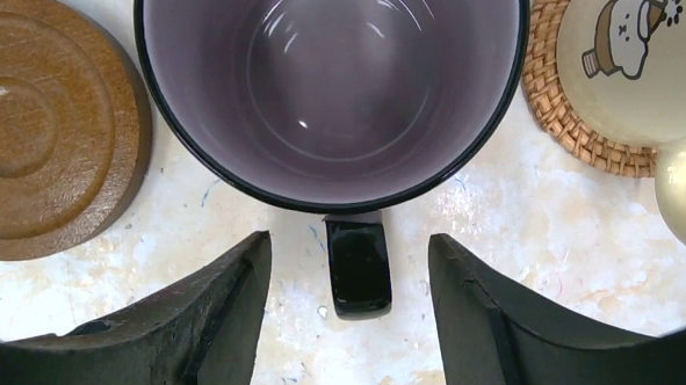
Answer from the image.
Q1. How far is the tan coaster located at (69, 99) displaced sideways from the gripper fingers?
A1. 11.4 cm to the left.

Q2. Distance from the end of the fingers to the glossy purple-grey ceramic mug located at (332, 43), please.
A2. 7.7 cm.

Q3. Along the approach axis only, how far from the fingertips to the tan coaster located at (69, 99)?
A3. 6.1 cm.

